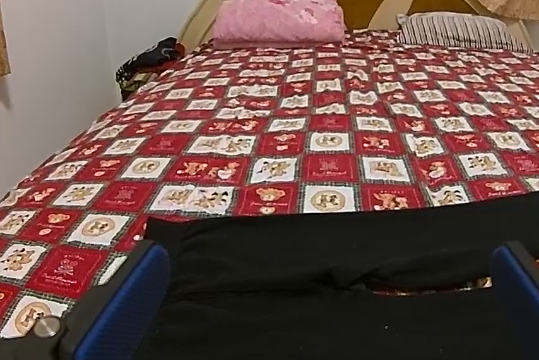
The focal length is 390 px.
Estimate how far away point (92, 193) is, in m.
0.532
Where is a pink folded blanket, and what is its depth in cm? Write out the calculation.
Location: (279, 16)
Endpoints: (214, 21), (342, 9)
Apparent span = sqrt((342 - 214)^2 + (21 - 9)^2) = 129 px
Physical span ≈ 52.4 cm
Distance from the camera = focal length * physical span / apparent span = 390 * 52.4 / 129 = 158.4 cm
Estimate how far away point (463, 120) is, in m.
0.772
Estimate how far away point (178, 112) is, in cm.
86.6
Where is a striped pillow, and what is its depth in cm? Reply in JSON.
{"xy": [456, 30], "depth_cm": 152.3}
